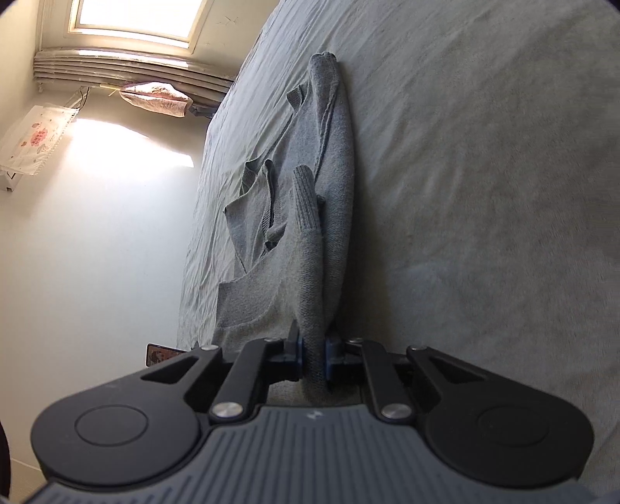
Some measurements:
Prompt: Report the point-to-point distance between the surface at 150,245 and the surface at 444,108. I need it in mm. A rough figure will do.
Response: 2002 mm

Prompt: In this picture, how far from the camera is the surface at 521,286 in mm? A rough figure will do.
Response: 91 mm

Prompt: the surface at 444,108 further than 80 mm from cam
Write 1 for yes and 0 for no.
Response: 1

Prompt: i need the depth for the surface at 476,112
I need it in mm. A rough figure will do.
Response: 114 mm

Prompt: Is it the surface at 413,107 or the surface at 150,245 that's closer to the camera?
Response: The surface at 413,107

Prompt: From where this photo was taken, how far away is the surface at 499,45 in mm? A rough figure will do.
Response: 97 mm

